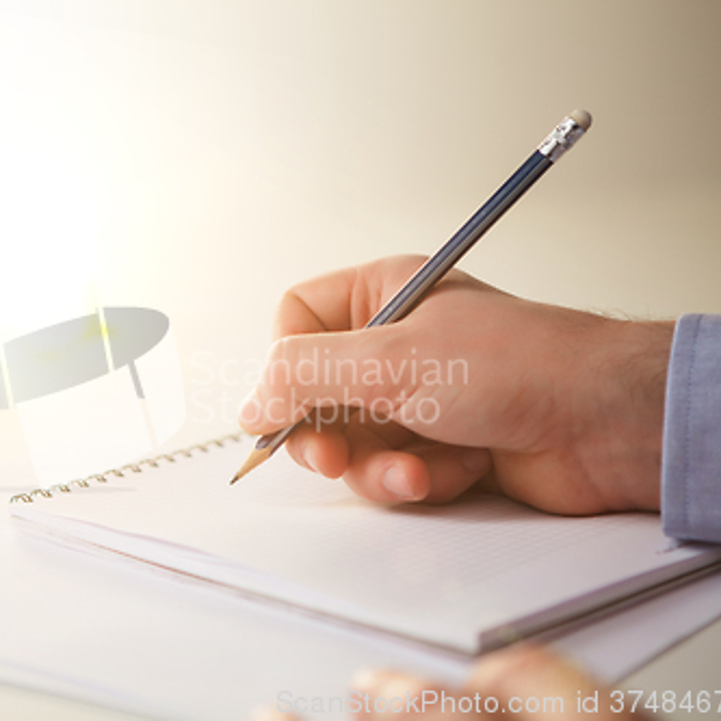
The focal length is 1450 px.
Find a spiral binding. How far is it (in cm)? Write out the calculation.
Pixel: (126, 468)
Endpoints: (11, 501), (245, 434)
Size in the image = √((245 − 11)² + (501 − 434)²) = 243 px
Actual size ≈ 8.8 cm
Distance = focal length × actual size / size in the image = 1450 × 8.8 / 243 = 52.5 cm
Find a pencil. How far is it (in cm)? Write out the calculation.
Pixel: (453, 254)
Endpoints: (232, 479), (587, 115)
Size in the image = √((587 − 232)² + (479 − 115)²) = 508 px
Actual size ≈ 18.1 cm
Distance = focal length × actual size / size in the image = 1450 × 18.1 / 508 = 51.7 cm
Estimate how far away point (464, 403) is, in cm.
49.9
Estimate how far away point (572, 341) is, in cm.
50.0
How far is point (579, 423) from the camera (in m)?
0.498
